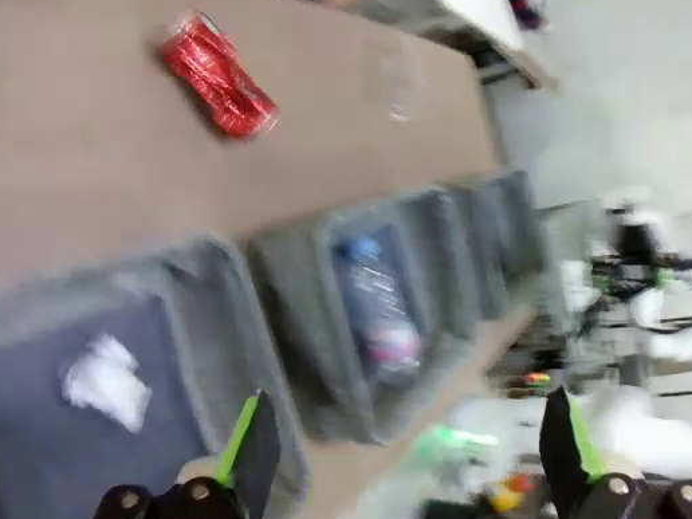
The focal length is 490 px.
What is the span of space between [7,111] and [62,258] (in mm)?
121

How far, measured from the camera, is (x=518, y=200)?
36.06 inches

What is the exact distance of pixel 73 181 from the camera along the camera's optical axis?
332 millimetres

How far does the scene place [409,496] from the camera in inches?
32.18

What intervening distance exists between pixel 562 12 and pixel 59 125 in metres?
3.679

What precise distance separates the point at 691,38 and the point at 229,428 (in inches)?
145.55

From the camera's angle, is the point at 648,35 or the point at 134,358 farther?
the point at 648,35

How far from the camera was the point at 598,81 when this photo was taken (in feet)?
9.900

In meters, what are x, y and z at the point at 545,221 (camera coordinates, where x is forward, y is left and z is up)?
(1.871, -0.811, 0.159)

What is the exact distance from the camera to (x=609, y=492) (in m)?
0.084

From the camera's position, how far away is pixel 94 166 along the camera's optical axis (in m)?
0.348

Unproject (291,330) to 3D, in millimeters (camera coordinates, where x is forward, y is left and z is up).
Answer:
(433, 49, -64)

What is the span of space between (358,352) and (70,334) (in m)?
0.327

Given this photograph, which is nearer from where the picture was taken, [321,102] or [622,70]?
[321,102]

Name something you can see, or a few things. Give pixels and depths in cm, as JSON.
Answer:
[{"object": "red can", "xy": [221, 74], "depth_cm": 41.3}]

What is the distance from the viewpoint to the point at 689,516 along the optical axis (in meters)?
0.071

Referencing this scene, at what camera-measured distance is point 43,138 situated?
0.313 metres

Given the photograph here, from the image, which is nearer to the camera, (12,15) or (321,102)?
(12,15)
